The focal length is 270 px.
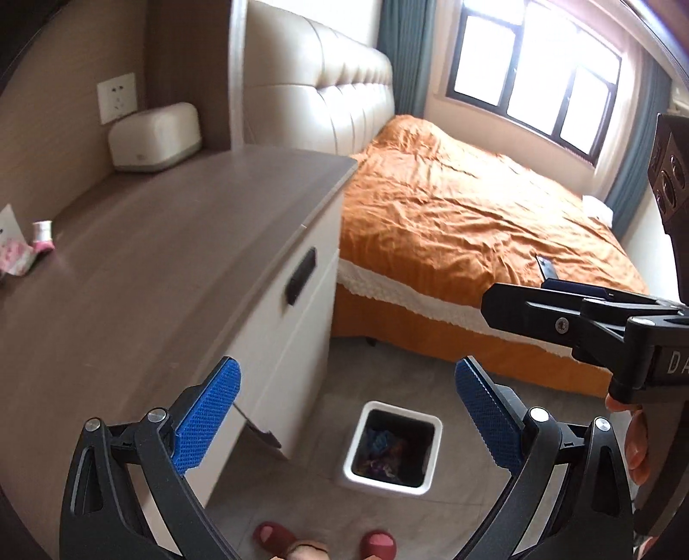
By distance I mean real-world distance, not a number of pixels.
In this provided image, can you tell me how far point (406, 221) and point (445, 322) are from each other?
31.1 centimetres

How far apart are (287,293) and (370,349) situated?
0.812 meters

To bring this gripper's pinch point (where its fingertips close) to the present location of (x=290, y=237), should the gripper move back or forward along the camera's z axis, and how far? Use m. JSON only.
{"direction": "forward", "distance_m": 0.074}

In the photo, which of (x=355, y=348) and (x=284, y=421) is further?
(x=355, y=348)

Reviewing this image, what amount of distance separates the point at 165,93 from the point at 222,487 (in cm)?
103.0

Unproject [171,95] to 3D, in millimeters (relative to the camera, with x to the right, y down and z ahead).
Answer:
(-302, -334, 291)

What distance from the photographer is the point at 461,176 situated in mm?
1107

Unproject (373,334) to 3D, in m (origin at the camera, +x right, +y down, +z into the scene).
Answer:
(0.097, 0.164, 0.911)

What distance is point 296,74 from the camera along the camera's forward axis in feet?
1.598

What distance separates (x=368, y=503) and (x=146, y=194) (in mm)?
938

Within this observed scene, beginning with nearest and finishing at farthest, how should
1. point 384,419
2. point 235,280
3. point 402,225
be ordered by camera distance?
1. point 235,280
2. point 384,419
3. point 402,225

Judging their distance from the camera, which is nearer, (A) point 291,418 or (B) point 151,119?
(B) point 151,119

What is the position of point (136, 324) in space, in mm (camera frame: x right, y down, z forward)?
(-136, 24, 131)

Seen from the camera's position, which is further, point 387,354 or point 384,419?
point 387,354

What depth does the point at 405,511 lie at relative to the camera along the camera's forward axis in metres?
0.604

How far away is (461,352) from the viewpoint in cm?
81.6

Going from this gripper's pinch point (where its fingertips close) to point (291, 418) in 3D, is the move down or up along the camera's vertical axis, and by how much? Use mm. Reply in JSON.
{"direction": "down", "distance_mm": 238}

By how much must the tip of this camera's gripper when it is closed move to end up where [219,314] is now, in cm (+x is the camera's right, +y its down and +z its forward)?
(-7.6, -1.9, 1.7)

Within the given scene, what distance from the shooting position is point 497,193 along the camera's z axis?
1042 millimetres

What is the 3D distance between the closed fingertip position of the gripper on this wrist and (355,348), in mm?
927

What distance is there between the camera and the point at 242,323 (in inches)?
6.07

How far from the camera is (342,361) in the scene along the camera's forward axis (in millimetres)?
986

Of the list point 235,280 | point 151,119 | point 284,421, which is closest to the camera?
point 235,280

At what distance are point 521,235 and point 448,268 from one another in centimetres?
42.4

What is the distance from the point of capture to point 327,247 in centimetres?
38.0

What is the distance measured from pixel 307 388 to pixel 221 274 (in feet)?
1.551

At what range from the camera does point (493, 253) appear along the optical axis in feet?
2.267
